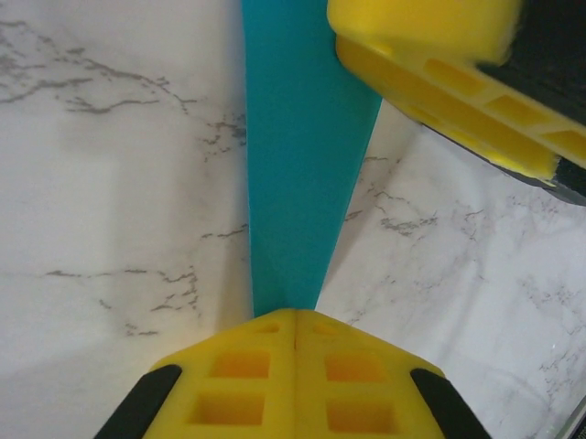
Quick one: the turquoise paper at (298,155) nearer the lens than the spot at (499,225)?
yes
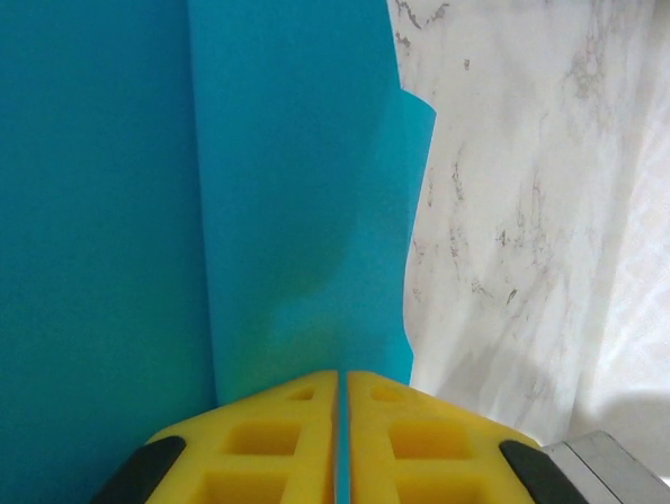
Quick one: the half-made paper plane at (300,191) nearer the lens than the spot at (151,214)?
no
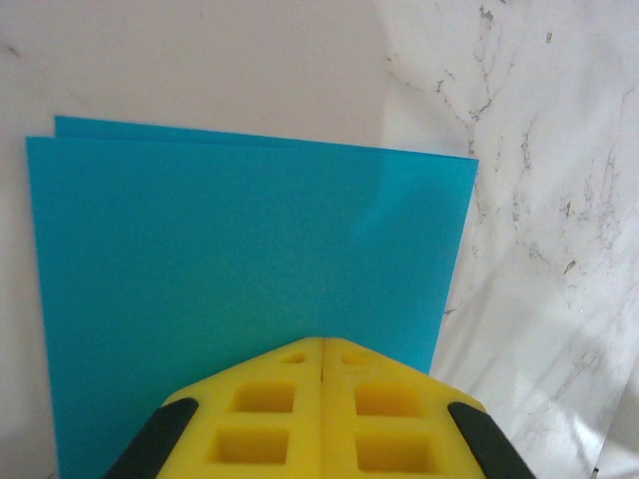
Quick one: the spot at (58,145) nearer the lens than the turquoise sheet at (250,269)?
yes
